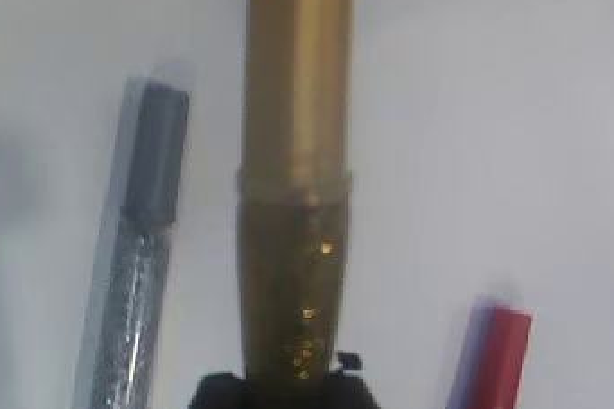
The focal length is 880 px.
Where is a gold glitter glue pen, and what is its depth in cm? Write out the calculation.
Location: (295, 176)
Edge pixels: (238, 286), (339, 289)
Apparent span = √((339 − 238)² + (289 − 286)²) = 101 px
Physical span ≈ 1.2 cm
Depth = focal length × physical span ÷ apparent span = 880 × 1.2 ÷ 101 = 10.5 cm
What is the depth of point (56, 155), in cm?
21.4
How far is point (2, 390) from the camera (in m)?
0.21
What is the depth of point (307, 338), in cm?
10.6
